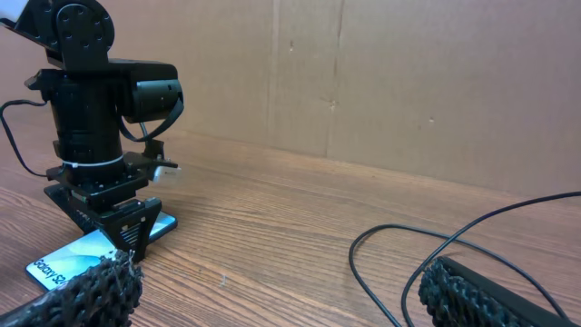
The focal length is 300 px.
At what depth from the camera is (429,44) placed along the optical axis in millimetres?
516

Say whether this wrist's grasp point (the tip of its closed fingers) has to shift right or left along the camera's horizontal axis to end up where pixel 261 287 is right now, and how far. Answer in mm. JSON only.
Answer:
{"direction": "left", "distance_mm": 28}

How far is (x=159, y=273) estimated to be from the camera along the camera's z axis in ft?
1.098

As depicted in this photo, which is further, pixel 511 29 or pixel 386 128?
pixel 386 128

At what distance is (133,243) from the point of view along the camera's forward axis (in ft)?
1.085

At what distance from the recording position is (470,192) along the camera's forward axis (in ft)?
1.768

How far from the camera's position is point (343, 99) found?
1.987ft

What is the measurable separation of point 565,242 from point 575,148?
177mm

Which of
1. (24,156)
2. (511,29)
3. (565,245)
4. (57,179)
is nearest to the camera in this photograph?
(57,179)

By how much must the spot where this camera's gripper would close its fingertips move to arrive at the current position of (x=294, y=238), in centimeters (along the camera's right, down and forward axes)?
(0.9, 6.9, 30.6)

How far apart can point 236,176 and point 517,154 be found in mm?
512

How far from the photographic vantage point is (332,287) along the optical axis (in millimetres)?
326

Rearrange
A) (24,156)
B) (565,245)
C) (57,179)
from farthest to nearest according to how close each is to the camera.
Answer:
(24,156) → (565,245) → (57,179)

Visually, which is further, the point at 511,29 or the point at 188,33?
the point at 188,33

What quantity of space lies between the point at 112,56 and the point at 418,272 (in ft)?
2.928

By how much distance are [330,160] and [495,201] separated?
30.9 centimetres

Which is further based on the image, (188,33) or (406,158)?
(188,33)

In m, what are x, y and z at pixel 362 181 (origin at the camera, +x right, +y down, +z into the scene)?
(0.142, 0.036, 0.560)

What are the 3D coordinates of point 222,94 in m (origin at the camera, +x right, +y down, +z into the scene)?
(-0.157, -0.164, 0.709)

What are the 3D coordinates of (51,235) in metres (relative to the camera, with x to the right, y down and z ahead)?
(-0.314, 0.098, 0.386)

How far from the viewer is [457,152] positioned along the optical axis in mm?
557

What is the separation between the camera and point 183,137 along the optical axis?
2.445ft

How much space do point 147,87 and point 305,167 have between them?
1.181ft

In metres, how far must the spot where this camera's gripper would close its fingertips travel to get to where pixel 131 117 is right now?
0.288

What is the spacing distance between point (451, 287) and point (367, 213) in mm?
387

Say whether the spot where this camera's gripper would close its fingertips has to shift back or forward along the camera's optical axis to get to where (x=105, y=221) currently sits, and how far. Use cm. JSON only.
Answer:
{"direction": "forward", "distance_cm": 19.6}

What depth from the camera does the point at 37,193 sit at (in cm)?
48.1
